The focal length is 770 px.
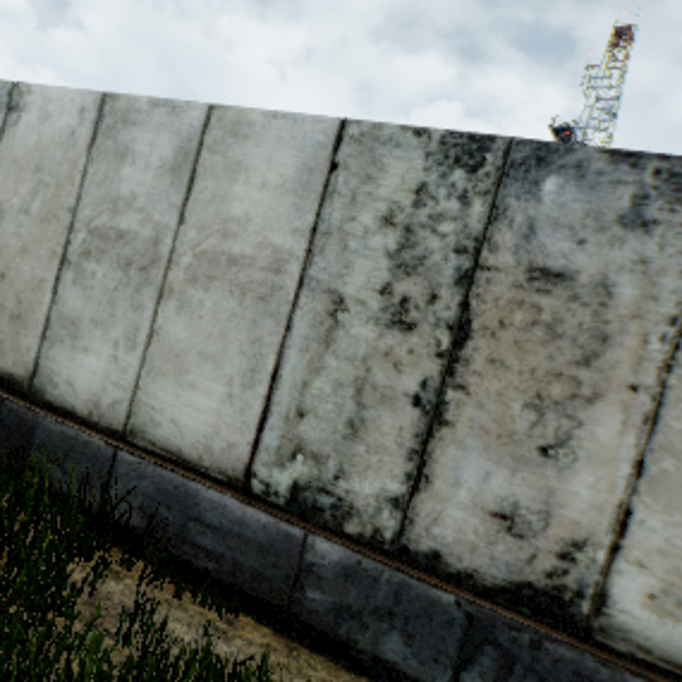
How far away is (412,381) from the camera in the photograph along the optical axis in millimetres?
5476

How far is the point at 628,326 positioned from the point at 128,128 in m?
4.32

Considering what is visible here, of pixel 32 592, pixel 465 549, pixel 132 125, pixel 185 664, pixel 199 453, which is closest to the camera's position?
pixel 185 664

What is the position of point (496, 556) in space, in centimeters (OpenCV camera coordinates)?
(95, 137, 519)

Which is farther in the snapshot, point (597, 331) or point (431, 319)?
point (431, 319)

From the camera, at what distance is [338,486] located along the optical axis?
5605 millimetres

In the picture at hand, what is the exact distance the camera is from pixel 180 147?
6356 mm

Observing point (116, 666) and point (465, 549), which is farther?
point (465, 549)

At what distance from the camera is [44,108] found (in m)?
6.99

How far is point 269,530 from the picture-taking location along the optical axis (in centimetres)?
573

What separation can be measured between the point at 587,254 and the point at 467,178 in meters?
0.93

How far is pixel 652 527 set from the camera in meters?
4.90

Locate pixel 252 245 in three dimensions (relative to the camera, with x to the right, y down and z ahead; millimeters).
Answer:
(-722, -765, 6022)

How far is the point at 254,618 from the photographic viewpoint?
578 centimetres

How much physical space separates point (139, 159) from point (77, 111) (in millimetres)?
946

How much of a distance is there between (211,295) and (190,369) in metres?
0.63

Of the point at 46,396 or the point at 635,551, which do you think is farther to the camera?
the point at 46,396

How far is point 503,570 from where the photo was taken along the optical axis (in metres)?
5.17

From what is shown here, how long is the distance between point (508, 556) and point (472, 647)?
0.63 meters

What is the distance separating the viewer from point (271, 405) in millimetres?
5849

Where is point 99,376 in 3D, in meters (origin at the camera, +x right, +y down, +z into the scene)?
(-2.13, 0.31, 6.48)

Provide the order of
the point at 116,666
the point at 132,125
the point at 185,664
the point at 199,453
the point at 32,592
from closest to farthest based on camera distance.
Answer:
the point at 116,666 < the point at 185,664 < the point at 32,592 < the point at 199,453 < the point at 132,125

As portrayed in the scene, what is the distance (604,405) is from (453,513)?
1163 mm
